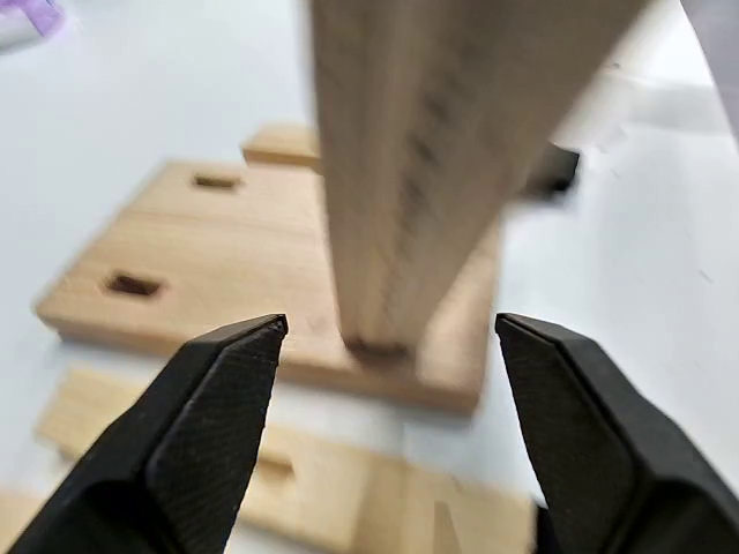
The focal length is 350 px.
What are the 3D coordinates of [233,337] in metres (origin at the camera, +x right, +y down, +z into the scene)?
(-0.031, 0.008, 0.074)

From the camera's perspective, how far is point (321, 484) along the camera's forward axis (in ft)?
0.427

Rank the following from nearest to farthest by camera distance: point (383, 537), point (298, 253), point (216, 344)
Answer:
point (216, 344) → point (383, 537) → point (298, 253)

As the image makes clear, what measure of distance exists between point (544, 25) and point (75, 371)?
21.0cm

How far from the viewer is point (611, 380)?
0.061 m

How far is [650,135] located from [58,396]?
1.346 feet

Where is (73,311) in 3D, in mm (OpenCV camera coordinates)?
(-157, 6, 178)

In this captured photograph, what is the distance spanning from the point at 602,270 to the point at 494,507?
0.489 ft

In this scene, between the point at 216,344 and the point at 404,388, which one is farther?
the point at 404,388

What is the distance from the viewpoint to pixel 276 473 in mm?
133

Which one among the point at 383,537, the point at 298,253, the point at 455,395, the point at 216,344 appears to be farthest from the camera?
the point at 298,253

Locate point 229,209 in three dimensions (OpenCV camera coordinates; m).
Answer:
(-0.092, -0.054, 0.211)

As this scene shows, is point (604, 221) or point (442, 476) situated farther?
point (604, 221)

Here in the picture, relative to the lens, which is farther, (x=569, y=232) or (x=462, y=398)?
(x=569, y=232)

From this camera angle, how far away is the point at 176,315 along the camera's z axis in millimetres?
172

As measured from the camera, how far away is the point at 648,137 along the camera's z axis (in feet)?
0.890

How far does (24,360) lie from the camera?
0.615 ft

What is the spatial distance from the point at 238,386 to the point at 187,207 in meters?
0.182

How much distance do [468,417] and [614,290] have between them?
0.114m

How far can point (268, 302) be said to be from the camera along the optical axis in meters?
0.172

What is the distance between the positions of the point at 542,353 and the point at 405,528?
0.087 meters

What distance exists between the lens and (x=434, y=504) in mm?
125

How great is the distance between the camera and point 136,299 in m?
0.179
